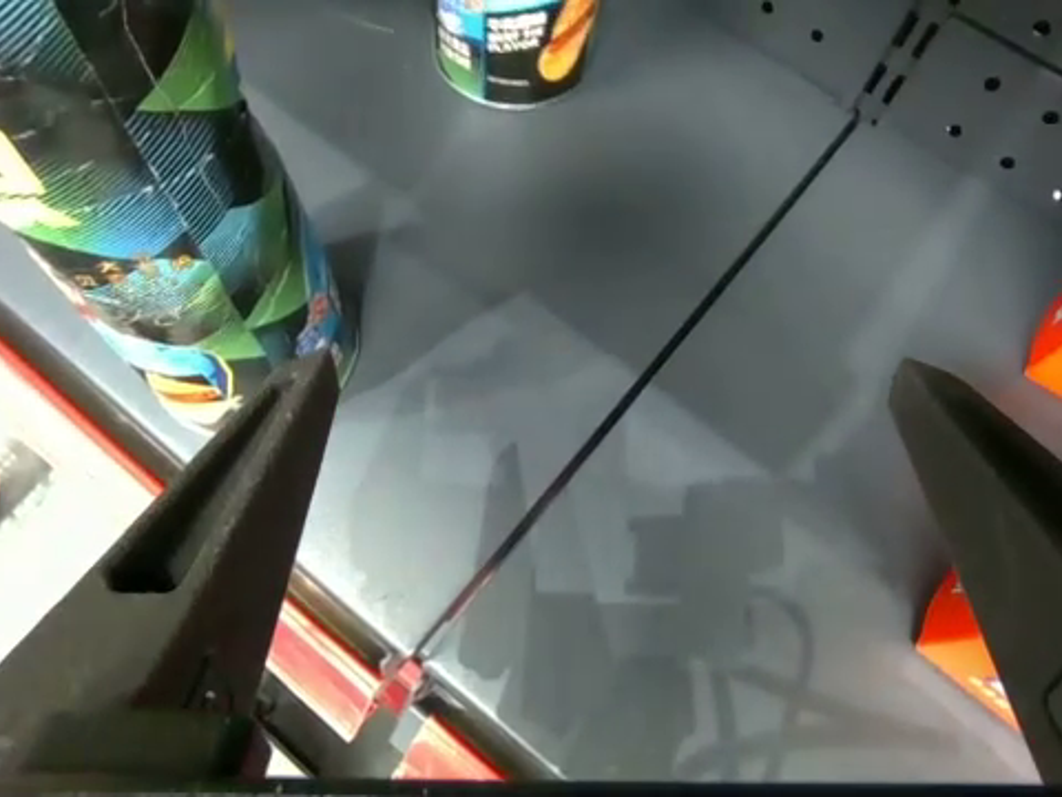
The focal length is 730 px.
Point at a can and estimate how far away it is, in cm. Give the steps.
Position in the image: (509, 43)
Opposite edges: (436, 54), (585, 54)
Span in the image = 585 - 436 = 149 px
True span: about 5.8 cm
Depth = focal length * true span / span in the image = 730 * 5.8 / 149 = 28.4 cm
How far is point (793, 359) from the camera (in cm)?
26.1
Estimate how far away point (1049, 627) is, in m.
0.08
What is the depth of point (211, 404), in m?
0.20
